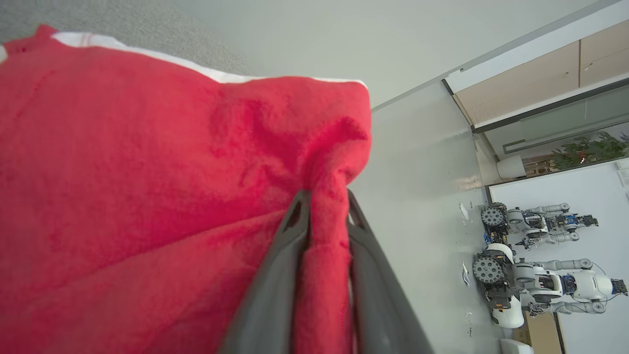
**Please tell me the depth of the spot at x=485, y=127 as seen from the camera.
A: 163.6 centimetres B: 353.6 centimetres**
B

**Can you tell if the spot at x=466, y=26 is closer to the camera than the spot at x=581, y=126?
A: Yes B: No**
A

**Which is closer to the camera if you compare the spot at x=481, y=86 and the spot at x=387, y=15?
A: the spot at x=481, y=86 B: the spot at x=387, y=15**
B

